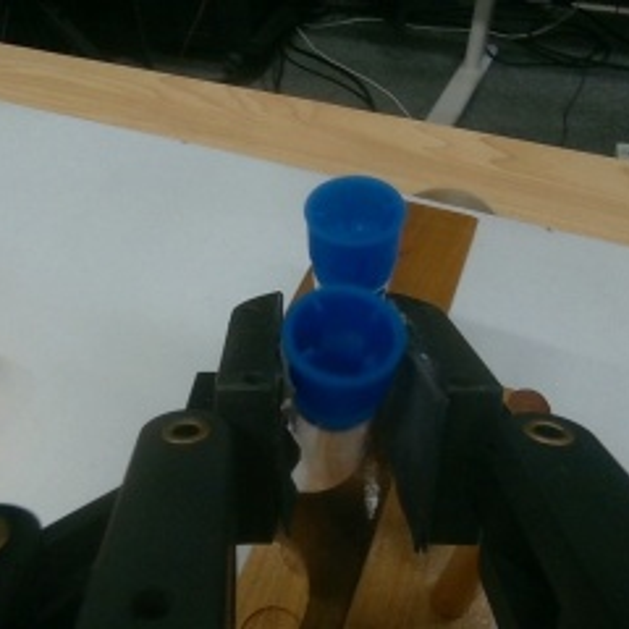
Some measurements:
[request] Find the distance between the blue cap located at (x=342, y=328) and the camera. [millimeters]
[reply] Approx. 81 mm.
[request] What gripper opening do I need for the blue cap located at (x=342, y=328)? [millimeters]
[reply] Approx. 16 mm.
